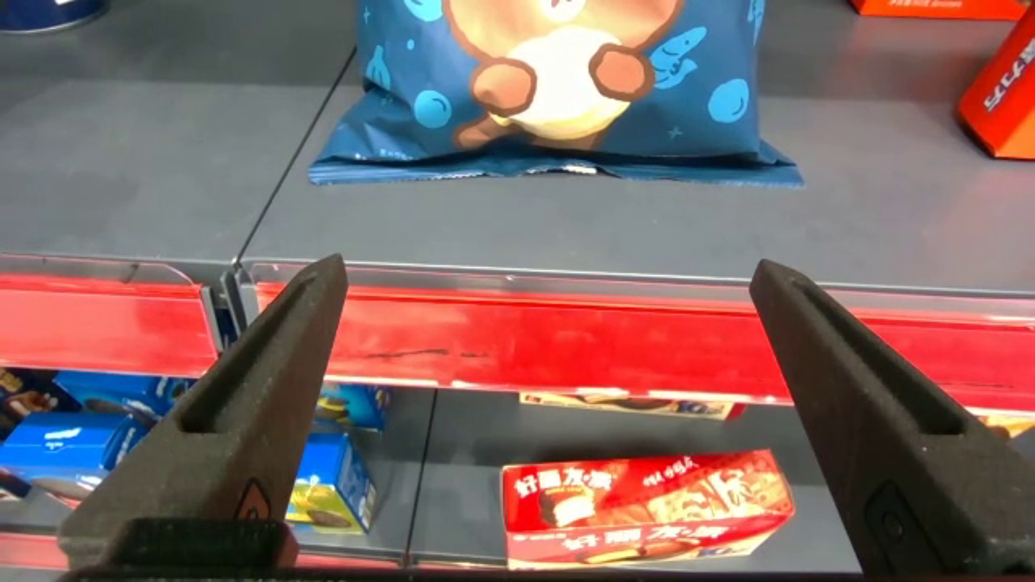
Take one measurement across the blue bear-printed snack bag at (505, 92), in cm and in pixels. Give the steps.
Real size ~ 15.6 cm
Edges: (366, 92), (756, 92)
Size in the image = 756 - 366 = 390 px
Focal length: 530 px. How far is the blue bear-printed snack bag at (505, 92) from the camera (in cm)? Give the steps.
Distance from the camera = focal length * real size / size in the image = 530 * 15.6 / 390 = 21.2 cm
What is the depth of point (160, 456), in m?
0.069
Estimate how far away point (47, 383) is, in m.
0.500
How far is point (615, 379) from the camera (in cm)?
20.9
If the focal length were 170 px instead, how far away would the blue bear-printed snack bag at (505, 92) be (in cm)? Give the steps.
Distance from the camera = focal length * real size / size in the image = 170 * 15.6 / 390 = 6.8 cm
